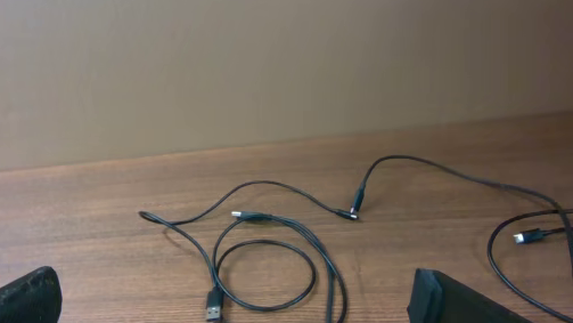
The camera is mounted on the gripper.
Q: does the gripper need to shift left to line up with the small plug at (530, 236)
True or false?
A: false
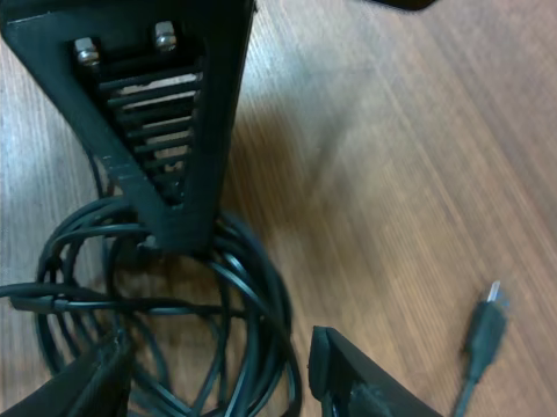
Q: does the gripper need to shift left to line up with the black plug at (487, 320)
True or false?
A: false
